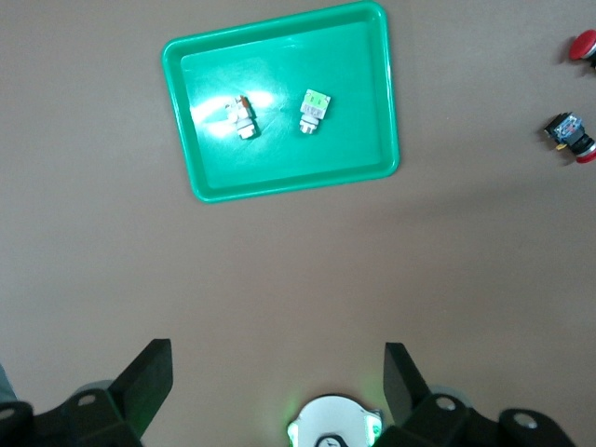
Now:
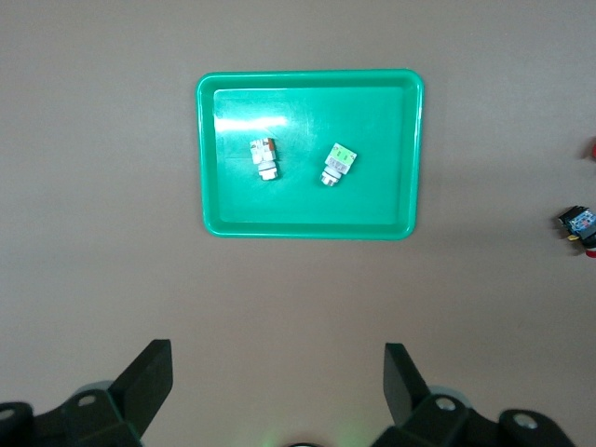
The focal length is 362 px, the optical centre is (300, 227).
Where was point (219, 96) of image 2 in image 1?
[186, 62]
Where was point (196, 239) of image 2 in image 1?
[189, 210]
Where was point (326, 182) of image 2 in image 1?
[305, 130]
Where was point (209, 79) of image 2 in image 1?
[173, 46]
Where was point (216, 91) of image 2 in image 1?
[182, 58]
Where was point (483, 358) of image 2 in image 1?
[489, 283]
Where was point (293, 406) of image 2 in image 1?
[311, 359]
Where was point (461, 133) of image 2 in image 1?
[432, 58]
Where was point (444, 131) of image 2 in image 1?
[415, 59]
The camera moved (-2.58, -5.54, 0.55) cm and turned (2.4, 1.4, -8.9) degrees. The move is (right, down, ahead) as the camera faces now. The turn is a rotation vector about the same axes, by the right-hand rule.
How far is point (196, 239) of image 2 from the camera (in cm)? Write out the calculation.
Same point in image 1: (189, 210)
Lens distortion: small
Corrected for the turn = (189, 210) rotated by (-2.4, -1.4, 8.9) degrees = (182, 207)
Parallax in y = 207 - 239 = -32 px
Pixels from centre = 207 - 227 = -20 px
Depth = (focal length * move down - pixels from centre * move ahead) / parallax = (362 * (-5.54) - (-20) * 0.55) / (-32) = (-2005.48 - (-11)) / (-32) = -1994.48 / (-32) = 62.3 cm
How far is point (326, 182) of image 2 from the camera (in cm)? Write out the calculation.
Same point in image 1: (305, 130)
Lens distortion: small
Corrected for the turn = (305, 130) rotated by (-2.4, -1.4, 8.9) degrees = (310, 147)
Parallax in y = 147 - 182 = -35 px
Pixels from centre = 147 - 227 = -80 px
Depth = (focal length * move down - pixels from centre * move ahead) / parallax = (362 * (-5.54) - (-80) * 0.55) / (-35) = (-2005.48 - (-44)) / (-35) = -1961.48 / (-35) = 56.0 cm
